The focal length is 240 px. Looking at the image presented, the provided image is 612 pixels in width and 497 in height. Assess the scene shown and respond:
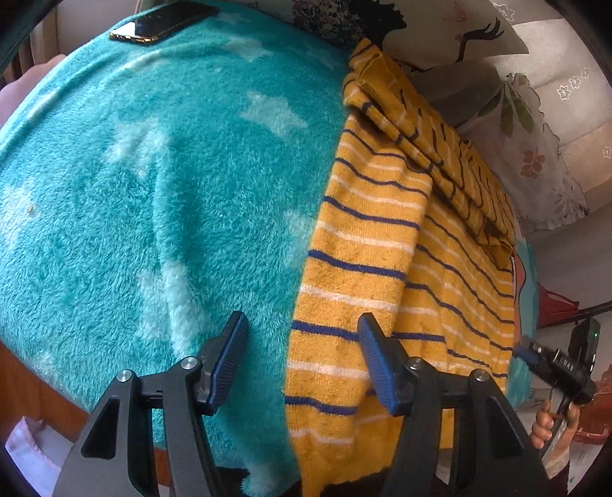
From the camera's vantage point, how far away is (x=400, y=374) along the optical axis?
7.0 cm

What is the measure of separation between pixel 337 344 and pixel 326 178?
118 mm

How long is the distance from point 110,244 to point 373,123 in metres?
0.25

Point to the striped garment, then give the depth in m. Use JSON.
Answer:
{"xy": [367, 267], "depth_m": 0.138}

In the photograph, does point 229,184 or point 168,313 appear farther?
point 229,184

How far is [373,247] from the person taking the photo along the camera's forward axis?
146 mm

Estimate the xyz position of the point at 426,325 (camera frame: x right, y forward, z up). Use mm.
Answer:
(94, 155, -53)

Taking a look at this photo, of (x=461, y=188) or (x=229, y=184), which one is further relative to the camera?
(x=461, y=188)

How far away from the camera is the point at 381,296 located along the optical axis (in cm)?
12.9

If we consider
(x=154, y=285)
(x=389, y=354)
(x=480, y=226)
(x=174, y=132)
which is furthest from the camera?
(x=480, y=226)

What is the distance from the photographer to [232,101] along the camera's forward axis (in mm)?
152

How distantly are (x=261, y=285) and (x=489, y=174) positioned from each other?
0.48m

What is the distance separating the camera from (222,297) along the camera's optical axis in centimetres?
11.8

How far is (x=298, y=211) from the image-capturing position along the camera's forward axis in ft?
0.50

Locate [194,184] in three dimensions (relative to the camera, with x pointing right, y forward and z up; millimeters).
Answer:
(-64, 125, 42)

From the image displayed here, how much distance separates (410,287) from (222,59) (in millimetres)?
268

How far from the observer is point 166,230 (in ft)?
0.36

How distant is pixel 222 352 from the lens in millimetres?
82
